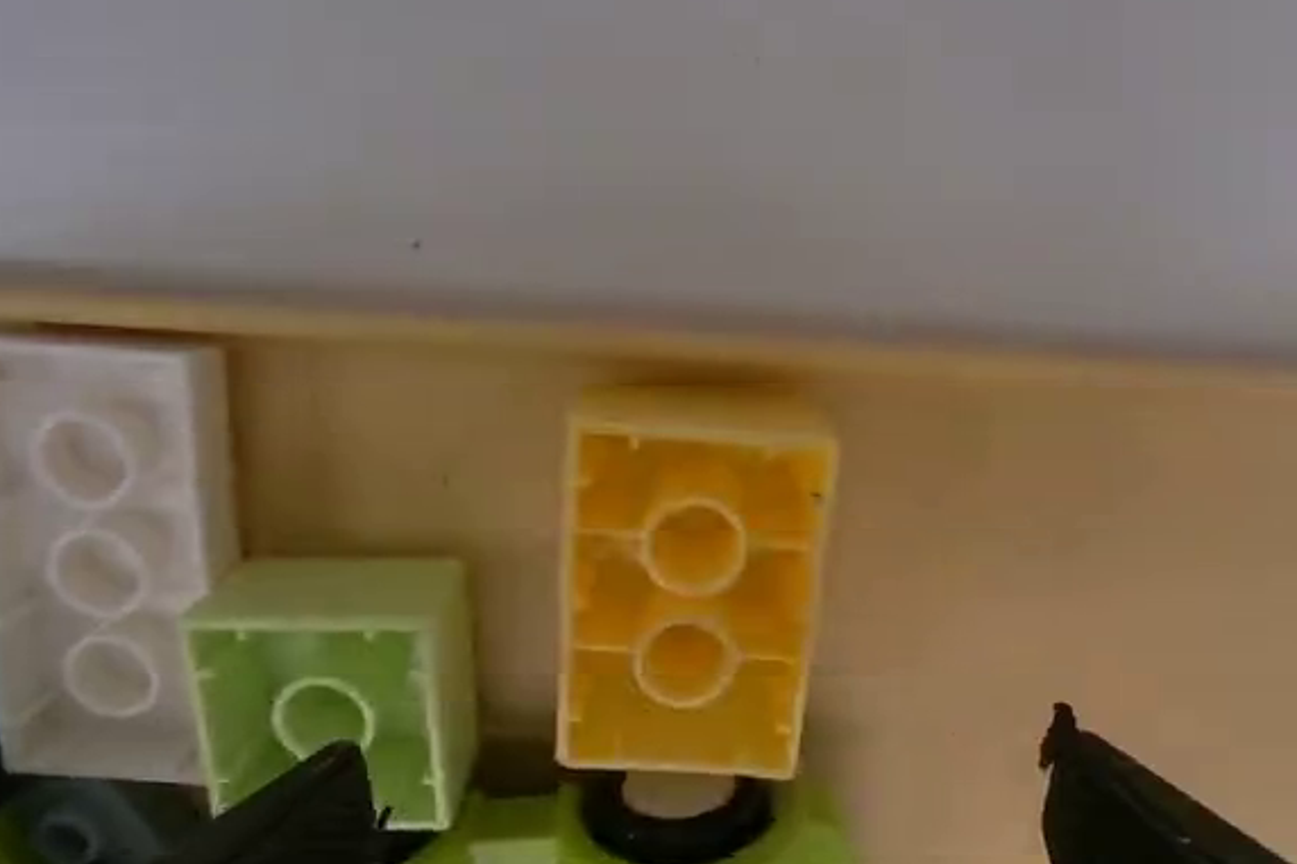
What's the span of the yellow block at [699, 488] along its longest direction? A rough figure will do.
Roughly 2 inches at its longest.
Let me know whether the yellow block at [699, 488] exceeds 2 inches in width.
No.
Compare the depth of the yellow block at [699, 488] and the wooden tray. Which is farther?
The wooden tray is further.
